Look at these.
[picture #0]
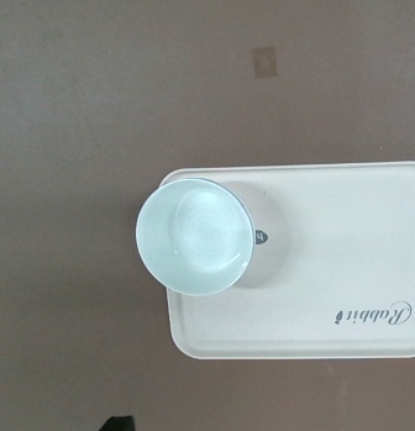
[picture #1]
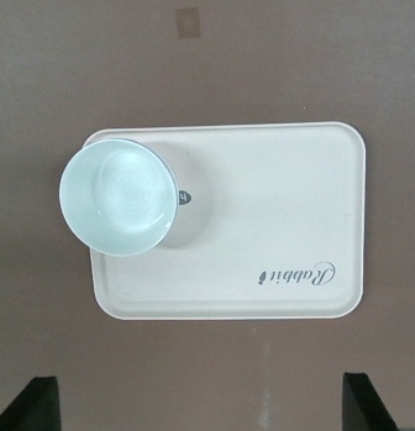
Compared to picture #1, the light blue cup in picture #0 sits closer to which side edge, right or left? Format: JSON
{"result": "right"}
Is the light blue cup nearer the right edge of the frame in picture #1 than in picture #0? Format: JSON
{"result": "no"}
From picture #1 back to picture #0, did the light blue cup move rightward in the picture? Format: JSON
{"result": "yes"}
